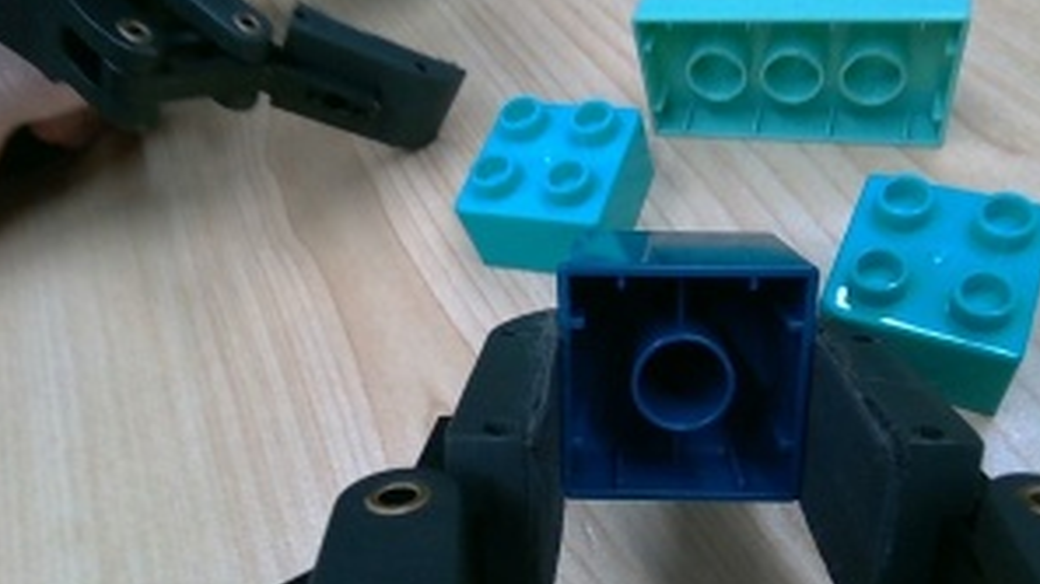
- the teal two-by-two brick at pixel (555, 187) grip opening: 3.9 centimeters
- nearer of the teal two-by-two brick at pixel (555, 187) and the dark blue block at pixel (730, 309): the dark blue block
